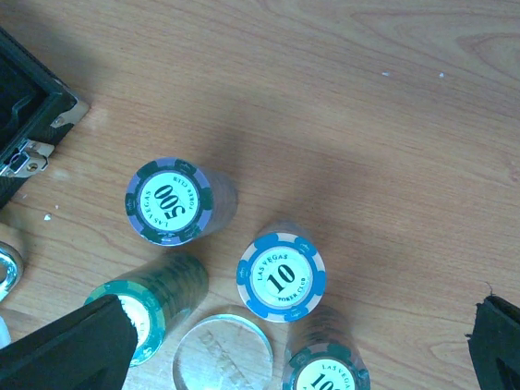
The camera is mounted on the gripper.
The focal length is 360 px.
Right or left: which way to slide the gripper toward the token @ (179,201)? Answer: Left
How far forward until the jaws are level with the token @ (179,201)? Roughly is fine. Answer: Around 7 centimeters
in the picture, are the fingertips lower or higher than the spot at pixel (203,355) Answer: Higher
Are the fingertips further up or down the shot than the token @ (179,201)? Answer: Down
